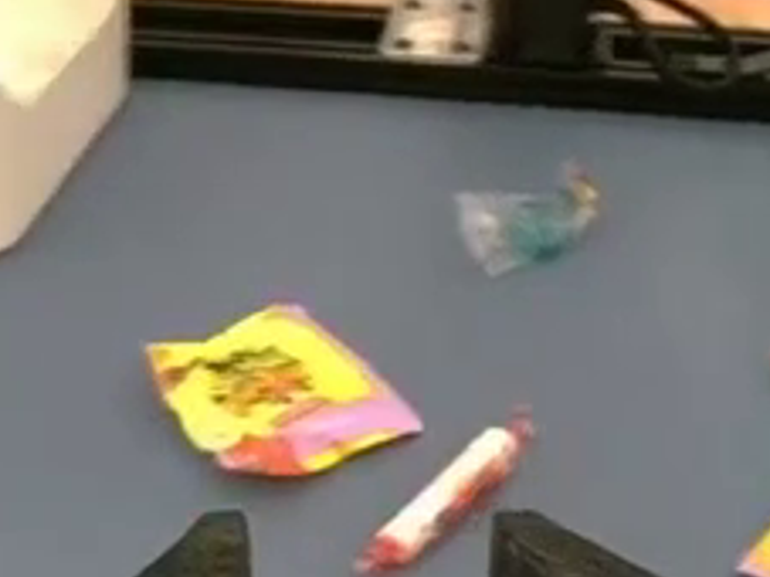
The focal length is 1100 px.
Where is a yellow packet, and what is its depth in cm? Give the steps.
Position in the image: (279, 398)
Endpoints: (181, 424), (366, 366)
Size in the image = √((366 - 181)² + (424 - 366)²) = 194 px
Real size ≈ 7.2 cm
Distance = focal length × real size / size in the image = 1100 × 7.2 / 194 = 40.8 cm
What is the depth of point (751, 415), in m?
0.386
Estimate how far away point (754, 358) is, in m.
0.411
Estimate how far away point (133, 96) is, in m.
0.579
